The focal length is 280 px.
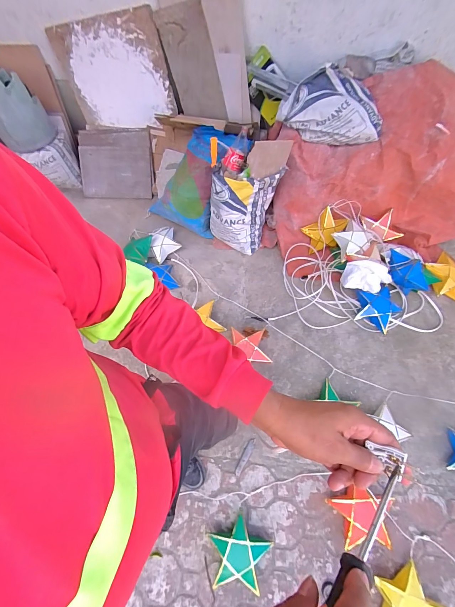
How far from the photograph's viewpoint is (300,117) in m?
1.443

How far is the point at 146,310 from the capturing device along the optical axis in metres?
0.326

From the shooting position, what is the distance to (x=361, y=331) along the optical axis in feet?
4.832

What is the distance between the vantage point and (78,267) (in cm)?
21.8

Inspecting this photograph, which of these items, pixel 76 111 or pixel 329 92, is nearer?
pixel 329 92

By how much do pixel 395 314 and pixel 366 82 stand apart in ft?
4.029

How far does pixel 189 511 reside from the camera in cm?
118.2

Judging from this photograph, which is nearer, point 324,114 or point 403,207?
point 324,114

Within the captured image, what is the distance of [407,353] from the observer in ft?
4.675

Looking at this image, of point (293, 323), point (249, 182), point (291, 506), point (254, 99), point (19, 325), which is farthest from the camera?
point (254, 99)

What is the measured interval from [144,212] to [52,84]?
34.69 inches

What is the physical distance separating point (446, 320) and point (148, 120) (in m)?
2.122

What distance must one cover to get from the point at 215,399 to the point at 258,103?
191.5 cm

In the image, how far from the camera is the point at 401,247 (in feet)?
4.948

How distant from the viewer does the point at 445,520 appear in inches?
44.48

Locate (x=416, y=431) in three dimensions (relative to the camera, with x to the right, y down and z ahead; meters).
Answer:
(0.859, 0.582, 1.280)

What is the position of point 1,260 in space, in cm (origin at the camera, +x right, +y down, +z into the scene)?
(-12.5, -2.4, 15.6)

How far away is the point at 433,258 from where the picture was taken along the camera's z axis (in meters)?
1.638

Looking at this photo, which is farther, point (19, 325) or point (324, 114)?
point (324, 114)

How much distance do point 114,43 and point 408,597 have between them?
2.772 metres

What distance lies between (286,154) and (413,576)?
178.4 cm

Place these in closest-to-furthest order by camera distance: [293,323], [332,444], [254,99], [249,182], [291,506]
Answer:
[332,444] < [291,506] < [249,182] < [293,323] < [254,99]

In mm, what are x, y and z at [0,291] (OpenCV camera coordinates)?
(-125, -7, 155)
